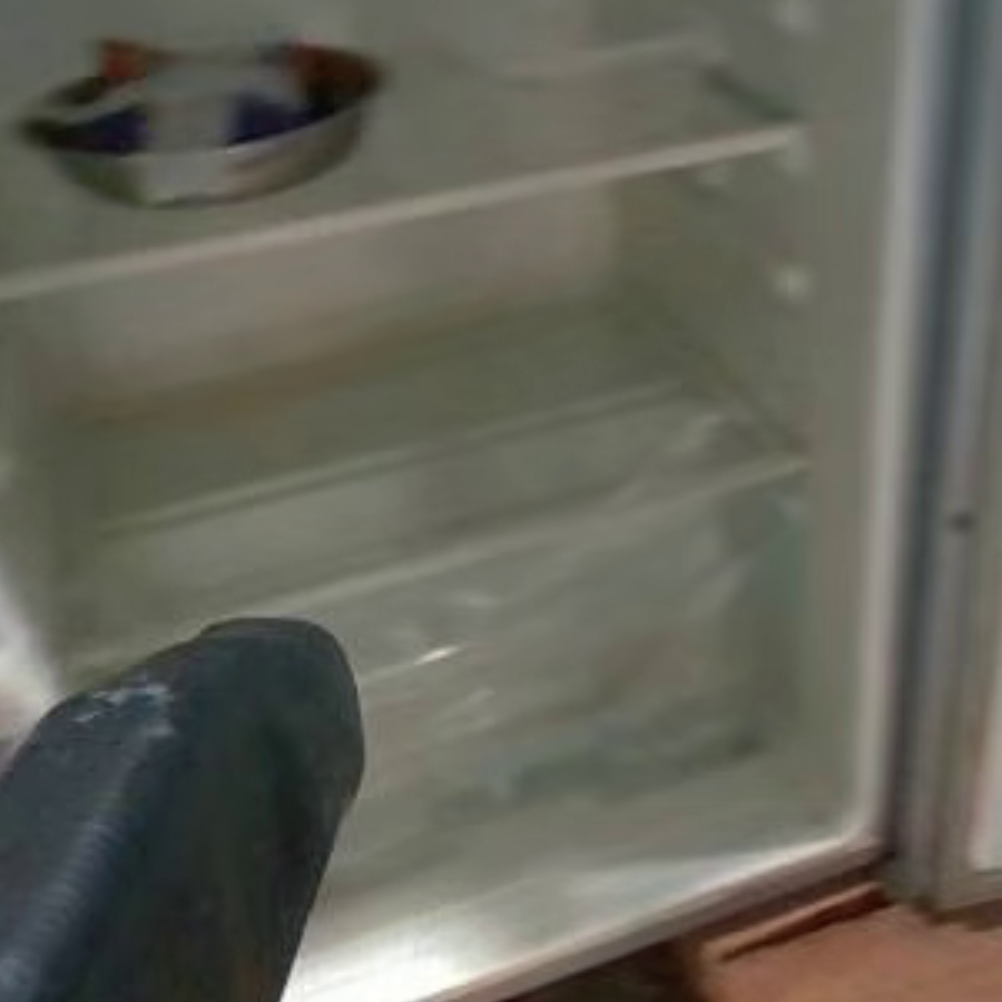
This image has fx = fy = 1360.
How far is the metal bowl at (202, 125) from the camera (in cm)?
58.9
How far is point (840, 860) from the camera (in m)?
0.833
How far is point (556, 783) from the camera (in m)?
0.836
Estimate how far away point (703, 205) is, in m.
0.756
